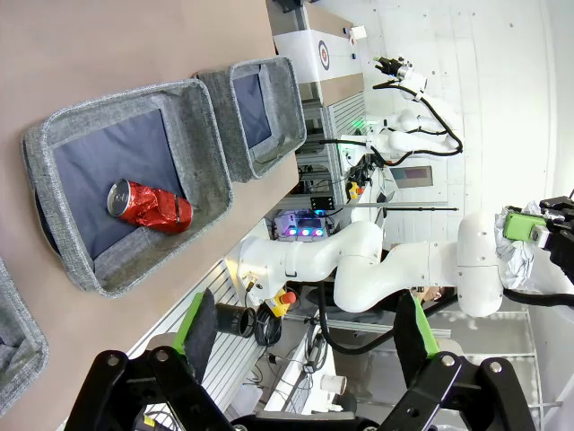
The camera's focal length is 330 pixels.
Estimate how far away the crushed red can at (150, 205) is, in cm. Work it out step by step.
Real size ≈ 5.9 cm
Opposite edges: (144, 226), (155, 188)
Apparent size = √((155 - 144)² + (226 - 188)²) = 40 px
Distance from the camera = focal length · real size / apparent size = 330 · 5.9 / 40 = 48.7 cm
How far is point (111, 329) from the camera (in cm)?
44.5
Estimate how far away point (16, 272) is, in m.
0.303
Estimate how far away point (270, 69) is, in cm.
73.5
